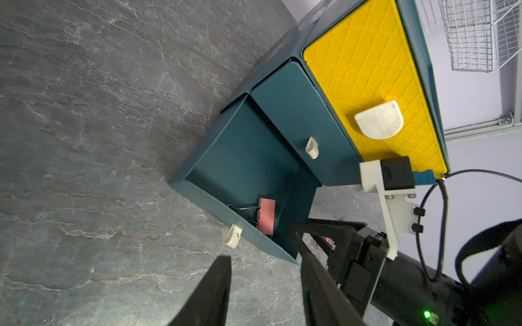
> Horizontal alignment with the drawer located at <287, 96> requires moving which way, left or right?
Right
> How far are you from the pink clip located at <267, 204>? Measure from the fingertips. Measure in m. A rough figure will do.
0.20 m
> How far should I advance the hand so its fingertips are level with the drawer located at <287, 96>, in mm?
144 mm
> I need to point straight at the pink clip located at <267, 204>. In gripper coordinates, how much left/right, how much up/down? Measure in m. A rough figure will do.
0.01 m right; 0.10 m down
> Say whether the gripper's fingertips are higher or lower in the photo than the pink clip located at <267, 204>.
Lower
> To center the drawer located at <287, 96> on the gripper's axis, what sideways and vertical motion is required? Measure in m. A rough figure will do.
0.03 m right; 0.06 m up
